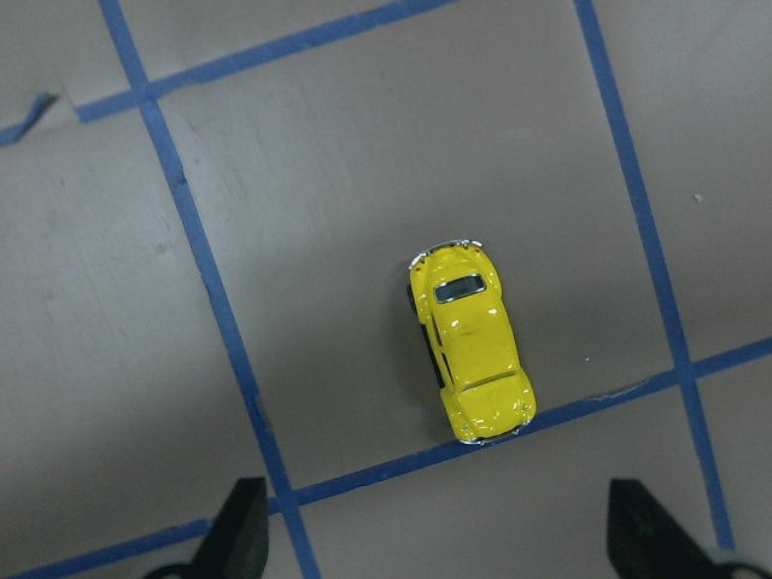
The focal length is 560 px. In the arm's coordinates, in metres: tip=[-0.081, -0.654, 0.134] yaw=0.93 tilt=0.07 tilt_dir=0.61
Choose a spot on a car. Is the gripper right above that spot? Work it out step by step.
Car: pixel (454, 288)
Spot straight below the gripper: (395, 366)
Error right in the image: about 0.028 m
Error up in the image: about 0.043 m
Image right, in the arm's axes = (cos(yaw), sin(yaw)) = (cos(0.93), sin(0.93)) = (0.598, 0.802)
Image up, in the arm's axes = (-sin(yaw), cos(yaw)) = (-0.802, 0.598)
Move = error right * image right + error up * image up = 0.028 * (0.598, 0.802) + 0.043 * (-0.802, 0.598) = (-0.018, 0.048) m
Target = tip + move = (-0.081, -0.654) + (-0.018, 0.048) = (-0.099, -0.606) m
Distance to move = sqrt((-0.018)^2 + 0.048^2) = 0.051 m
Lined up (within 0.02 m)? 0.051 >= 0.02, so no
